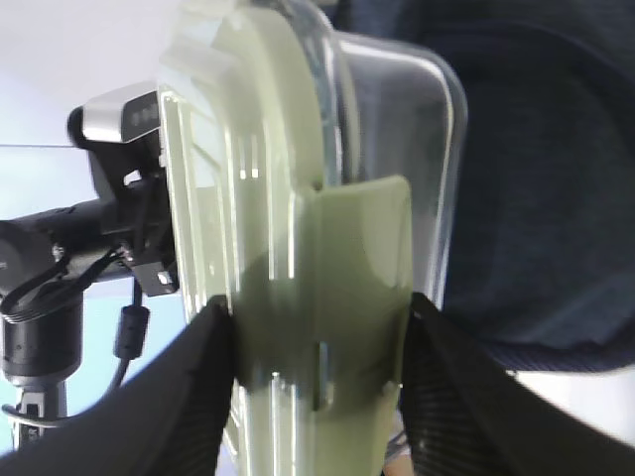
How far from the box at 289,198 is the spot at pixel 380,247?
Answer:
Around 0.020 meters.
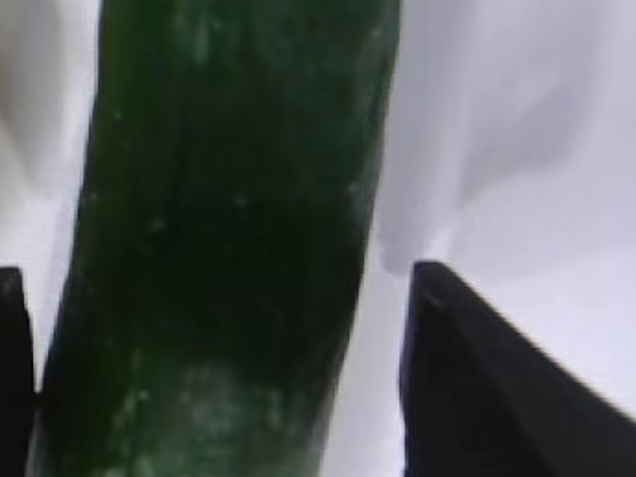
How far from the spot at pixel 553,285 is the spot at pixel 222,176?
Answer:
Around 0.064 meters.
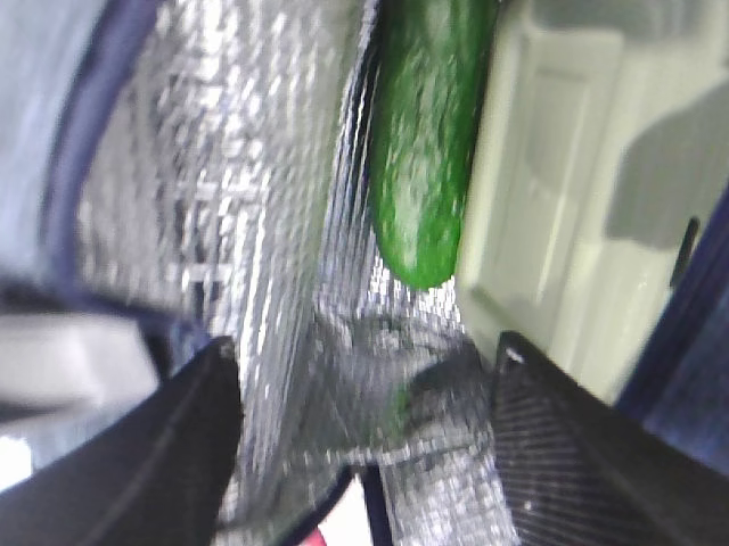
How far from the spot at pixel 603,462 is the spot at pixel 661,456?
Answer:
Around 0.009 meters.
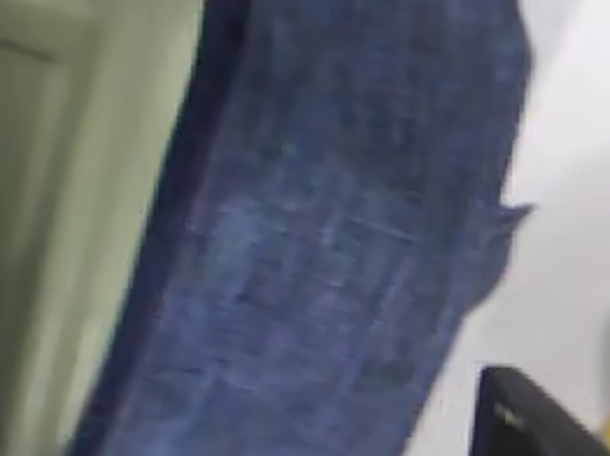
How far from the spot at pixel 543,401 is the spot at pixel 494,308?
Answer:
Around 0.180 meters.
